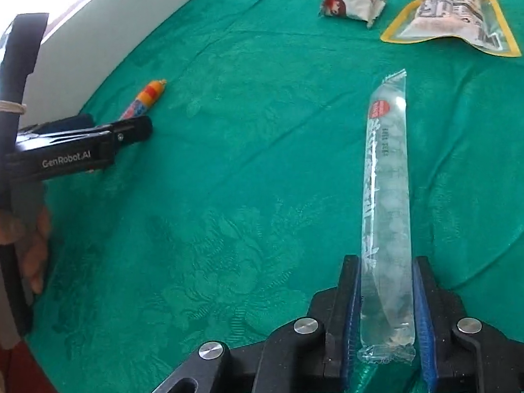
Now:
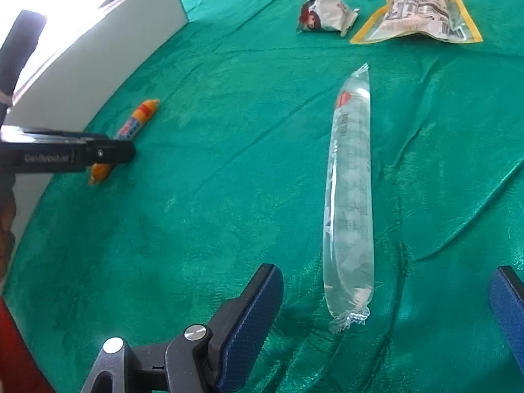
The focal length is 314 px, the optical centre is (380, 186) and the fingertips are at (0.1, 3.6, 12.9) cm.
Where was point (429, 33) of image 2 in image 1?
[465, 38]
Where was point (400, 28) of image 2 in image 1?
[434, 29]
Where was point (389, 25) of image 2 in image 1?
[422, 23]
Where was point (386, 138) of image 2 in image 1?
[418, 154]
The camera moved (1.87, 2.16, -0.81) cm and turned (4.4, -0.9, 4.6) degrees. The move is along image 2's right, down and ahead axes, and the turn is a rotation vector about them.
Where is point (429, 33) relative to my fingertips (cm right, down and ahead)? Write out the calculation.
Same point in image 1: (465, 38)
Lens distortion: too large to triangulate
Depth: about 21.5 cm
Right of the camera: about 3.6 cm
Down from the camera: about -11.6 cm
Offset = (right, down, depth) - fingertips = (3.6, -11.6, 21.5) - (0.1, 3.6, 12.9) = (3.5, -15.2, 8.6) cm
Between the fingers? no
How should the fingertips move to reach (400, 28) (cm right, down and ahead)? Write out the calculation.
Same point in image 1: (434, 29)
Lens distortion: too large to triangulate
Depth: about 22.2 cm
Right of the camera: about 1.5 cm
Down from the camera: about -12.3 cm
Offset = (right, down, depth) - fingertips = (1.5, -12.3, 22.2) - (0.1, 3.6, 12.9) = (1.4, -15.9, 9.3) cm
Between the fingers? no
